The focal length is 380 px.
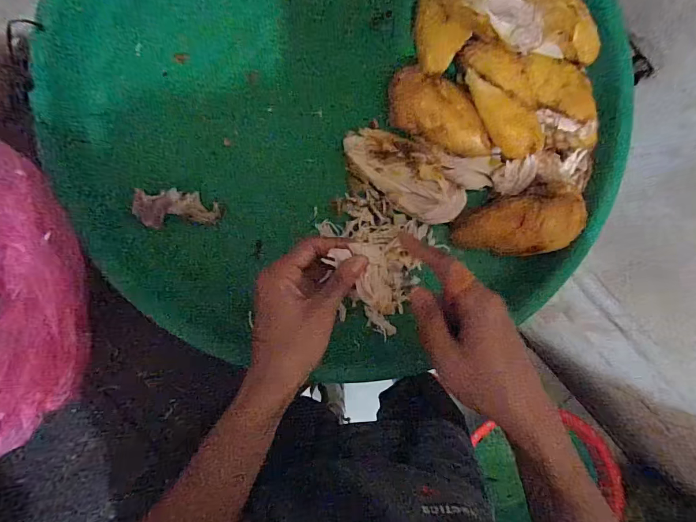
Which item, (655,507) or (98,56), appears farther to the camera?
(655,507)

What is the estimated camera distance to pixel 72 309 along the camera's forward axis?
13.81 inches

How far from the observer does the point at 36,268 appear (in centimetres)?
32.7

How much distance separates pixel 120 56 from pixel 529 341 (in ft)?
4.38

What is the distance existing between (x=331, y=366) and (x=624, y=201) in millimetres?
554

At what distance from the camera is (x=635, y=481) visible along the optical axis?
1.20m

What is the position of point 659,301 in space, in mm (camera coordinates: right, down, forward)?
(584, 76, 672)

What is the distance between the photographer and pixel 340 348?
1.307 ft

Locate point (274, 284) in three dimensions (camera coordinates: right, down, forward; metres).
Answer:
(-0.054, 0.019, 0.295)

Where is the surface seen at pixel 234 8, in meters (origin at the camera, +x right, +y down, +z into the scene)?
(-0.121, -0.275, 0.446)

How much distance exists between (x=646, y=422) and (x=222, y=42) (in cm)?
132.3

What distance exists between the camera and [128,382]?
410 mm

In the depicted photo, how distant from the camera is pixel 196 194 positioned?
16.09 inches

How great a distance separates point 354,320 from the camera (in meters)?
0.40

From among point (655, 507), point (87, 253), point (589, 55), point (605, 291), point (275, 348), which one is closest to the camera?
point (275, 348)

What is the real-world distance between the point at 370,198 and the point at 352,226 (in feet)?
0.12

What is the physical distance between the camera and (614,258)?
0.70m

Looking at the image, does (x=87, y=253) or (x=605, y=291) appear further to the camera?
(x=605, y=291)

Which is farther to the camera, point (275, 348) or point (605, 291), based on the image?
point (605, 291)

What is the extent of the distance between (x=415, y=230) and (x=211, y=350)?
0.774 feet

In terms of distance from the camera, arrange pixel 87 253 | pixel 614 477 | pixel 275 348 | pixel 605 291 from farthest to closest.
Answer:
pixel 614 477
pixel 605 291
pixel 87 253
pixel 275 348

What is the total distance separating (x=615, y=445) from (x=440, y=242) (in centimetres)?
129.7

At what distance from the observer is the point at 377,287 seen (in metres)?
0.31
